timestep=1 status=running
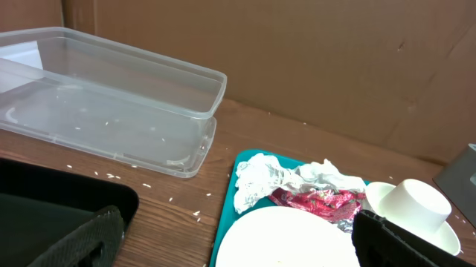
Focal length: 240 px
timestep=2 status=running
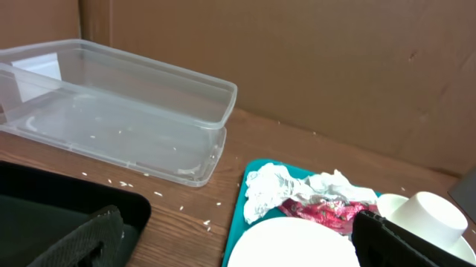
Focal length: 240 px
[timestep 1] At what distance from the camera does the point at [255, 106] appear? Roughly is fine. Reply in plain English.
From the lens, the point at [255, 106] is about 63 centimeters away.
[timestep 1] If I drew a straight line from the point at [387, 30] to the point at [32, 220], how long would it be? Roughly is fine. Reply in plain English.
The vector from the point at [387, 30] to the point at [32, 220] has a length of 65 centimeters.
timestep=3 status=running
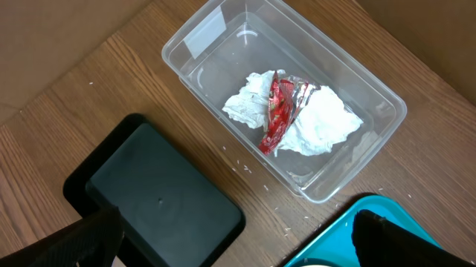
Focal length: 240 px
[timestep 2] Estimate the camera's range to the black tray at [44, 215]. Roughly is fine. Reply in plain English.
Along the camera's viewing axis, the black tray at [44, 215] is 25 centimeters out.
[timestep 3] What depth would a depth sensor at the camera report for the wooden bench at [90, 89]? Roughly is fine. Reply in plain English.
The distance from the camera to the wooden bench at [90, 89] is 47 centimeters.
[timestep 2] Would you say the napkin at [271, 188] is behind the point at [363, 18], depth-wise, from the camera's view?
no
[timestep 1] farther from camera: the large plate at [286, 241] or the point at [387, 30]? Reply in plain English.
Depth comparison of the large plate at [286, 241] and the point at [387, 30]: the farther is the point at [387, 30].
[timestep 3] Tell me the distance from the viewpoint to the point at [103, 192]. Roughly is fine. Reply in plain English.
The distance from the camera to the point at [103, 192] comes out to 43 centimeters.
